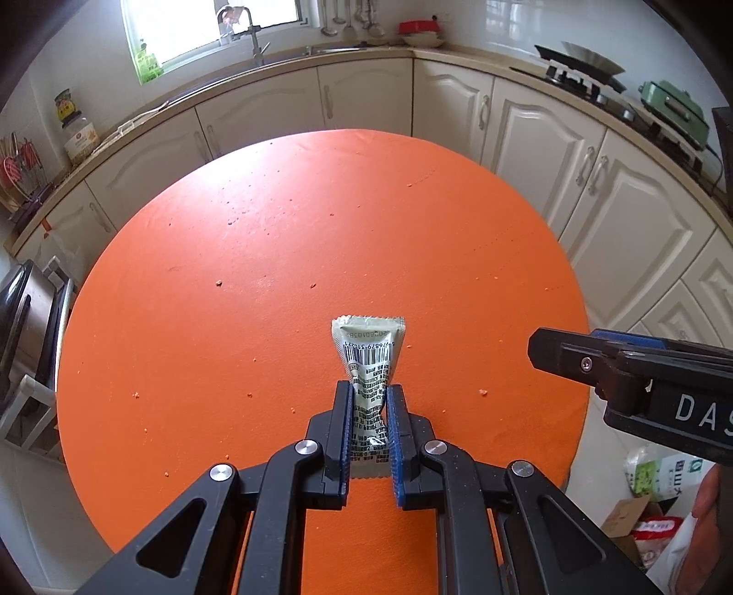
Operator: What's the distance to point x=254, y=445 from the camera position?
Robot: Around 165 millimetres
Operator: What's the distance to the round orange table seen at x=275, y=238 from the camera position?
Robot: Around 264 millimetres
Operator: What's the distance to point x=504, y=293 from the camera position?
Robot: Around 218 millimetres
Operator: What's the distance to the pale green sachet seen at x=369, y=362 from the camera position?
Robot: Around 118 millimetres
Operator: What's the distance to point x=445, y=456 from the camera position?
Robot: Around 70 millimetres
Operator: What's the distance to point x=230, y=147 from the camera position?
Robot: Around 732 millimetres
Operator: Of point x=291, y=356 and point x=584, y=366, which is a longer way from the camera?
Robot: Point x=291, y=356
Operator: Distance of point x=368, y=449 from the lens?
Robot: Around 103 millimetres
